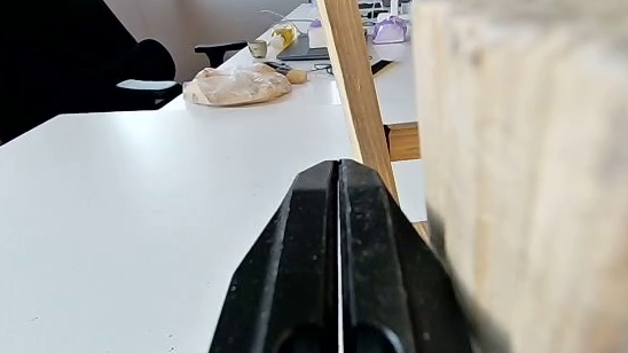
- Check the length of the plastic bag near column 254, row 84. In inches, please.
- 8.1 in
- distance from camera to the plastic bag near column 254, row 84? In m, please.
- 0.681 m
